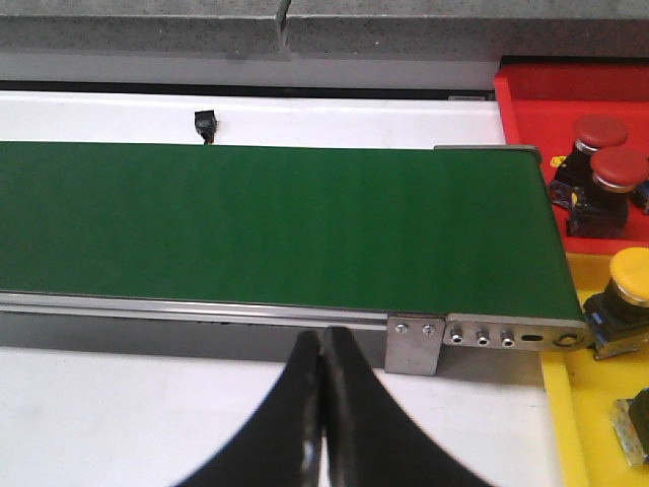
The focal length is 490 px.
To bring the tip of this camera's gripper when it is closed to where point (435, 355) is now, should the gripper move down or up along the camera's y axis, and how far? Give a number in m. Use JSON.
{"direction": "down", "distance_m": 0.045}

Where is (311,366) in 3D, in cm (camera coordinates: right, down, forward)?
(-0.3, 2.5, 9.3)

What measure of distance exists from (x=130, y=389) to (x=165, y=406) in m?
0.030

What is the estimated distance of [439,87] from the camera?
1.779 feet

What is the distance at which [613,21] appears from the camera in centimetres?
45.1

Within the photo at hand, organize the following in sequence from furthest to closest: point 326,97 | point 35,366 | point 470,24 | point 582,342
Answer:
point 326,97 → point 470,24 → point 35,366 → point 582,342

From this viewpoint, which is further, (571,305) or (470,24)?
(470,24)

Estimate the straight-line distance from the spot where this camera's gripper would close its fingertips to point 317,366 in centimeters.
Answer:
2.5

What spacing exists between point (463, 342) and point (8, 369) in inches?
12.41

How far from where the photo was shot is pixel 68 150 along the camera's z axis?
403 millimetres

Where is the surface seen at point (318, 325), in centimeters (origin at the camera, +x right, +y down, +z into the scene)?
(-0.6, 5.5, 29.9)

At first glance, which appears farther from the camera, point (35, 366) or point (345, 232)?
point (35, 366)

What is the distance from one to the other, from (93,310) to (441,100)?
1.335ft

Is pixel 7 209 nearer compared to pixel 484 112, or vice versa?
pixel 7 209

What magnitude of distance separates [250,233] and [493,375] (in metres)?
0.188

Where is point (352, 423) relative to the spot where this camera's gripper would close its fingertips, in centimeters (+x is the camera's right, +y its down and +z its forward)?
(0.3, -0.3, -4.2)

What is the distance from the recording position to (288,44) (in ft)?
1.668

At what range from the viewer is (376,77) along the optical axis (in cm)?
54.2

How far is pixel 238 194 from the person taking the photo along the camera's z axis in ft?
1.183

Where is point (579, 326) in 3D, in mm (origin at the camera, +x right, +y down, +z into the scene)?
(137, 51, 273)

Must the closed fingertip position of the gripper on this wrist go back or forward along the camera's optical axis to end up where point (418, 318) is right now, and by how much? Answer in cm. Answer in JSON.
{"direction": "forward", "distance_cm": 16.9}

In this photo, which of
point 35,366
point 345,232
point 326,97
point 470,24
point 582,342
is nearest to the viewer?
point 582,342

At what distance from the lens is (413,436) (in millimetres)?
72

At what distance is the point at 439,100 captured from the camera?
1.793 ft

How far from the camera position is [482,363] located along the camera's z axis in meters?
0.339

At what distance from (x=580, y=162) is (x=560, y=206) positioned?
0.048 meters
